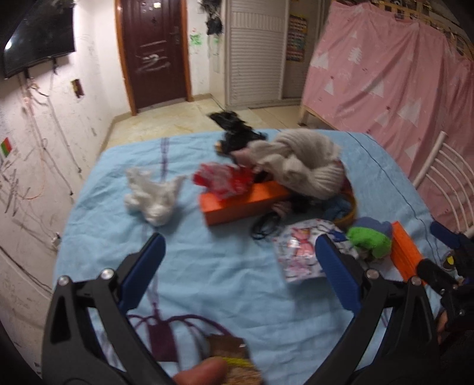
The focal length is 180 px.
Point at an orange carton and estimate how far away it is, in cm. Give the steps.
Pixel: (257, 201)
Edge pixels: (201, 210), (290, 193)
Size in the image = √((290 − 201)² + (210 − 193)²) = 91 px
Actual size ≈ 8.9 cm
Distance = focal length × actual size / size in the image = 180 × 8.9 / 91 = 17.6 cm
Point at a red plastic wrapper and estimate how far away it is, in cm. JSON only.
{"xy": [226, 181], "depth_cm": 17.0}
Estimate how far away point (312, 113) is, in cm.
164.2
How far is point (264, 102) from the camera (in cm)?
216.4
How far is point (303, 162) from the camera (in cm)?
16.8
